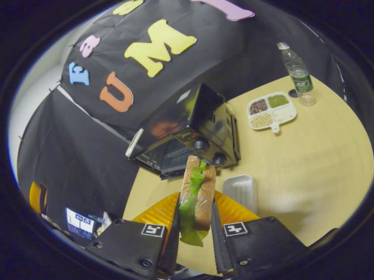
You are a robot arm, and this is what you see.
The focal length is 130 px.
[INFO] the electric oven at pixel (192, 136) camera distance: 228 millimeters
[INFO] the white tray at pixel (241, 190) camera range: 246 millimeters
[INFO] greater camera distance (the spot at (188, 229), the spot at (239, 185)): the spot at (239, 185)
